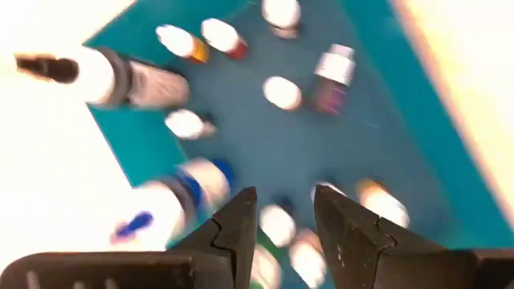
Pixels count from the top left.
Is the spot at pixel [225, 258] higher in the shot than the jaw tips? No.
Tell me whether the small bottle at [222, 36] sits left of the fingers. Yes.
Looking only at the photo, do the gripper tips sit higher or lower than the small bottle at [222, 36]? Lower.
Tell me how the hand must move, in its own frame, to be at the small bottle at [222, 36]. Left 0.036 m, then up 0.066 m, then forward 0.098 m.
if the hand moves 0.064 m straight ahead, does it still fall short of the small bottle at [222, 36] Yes.
